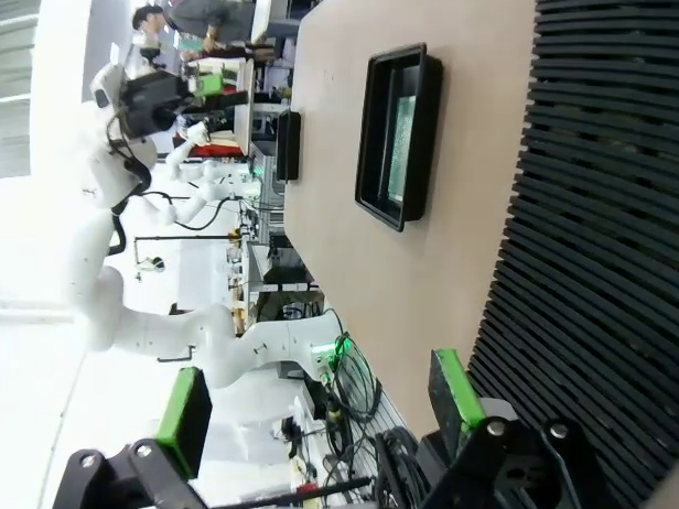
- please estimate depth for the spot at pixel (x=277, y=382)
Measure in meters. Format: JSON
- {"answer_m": 3.499}
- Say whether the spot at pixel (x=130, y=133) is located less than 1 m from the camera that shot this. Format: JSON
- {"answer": true}
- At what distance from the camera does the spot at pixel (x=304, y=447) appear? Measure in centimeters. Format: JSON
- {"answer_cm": 122.5}
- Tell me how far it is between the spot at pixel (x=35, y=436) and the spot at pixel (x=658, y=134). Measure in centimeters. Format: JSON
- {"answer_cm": 377.8}
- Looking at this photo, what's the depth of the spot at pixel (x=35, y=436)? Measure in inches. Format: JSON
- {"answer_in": 92.3}
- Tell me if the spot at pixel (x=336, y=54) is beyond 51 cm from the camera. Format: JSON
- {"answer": true}
